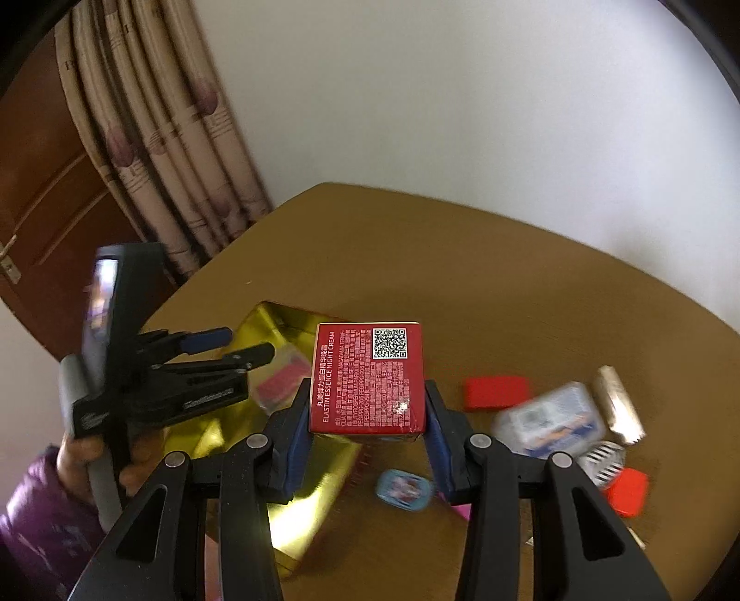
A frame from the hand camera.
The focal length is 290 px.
foreground pick, pixel 456,107 vs pixel 504,456: pixel 504,456
line length pixel 490,303 to pixel 231,116 (cm): 86
lens-to-pixel 231,116 distance (cm): 61
nearest to cam (pixel 333,360|pixel 366,86): pixel 333,360
